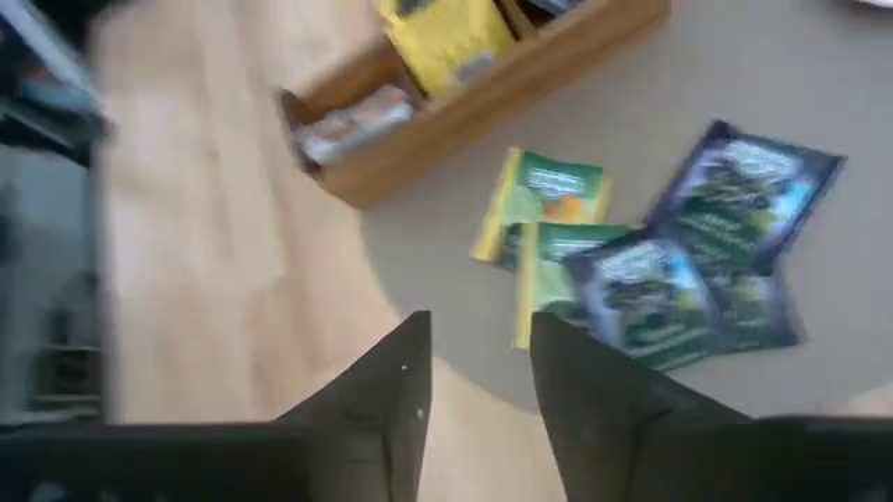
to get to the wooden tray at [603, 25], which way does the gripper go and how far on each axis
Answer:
Right by 83 mm, up by 89 mm and forward by 198 mm
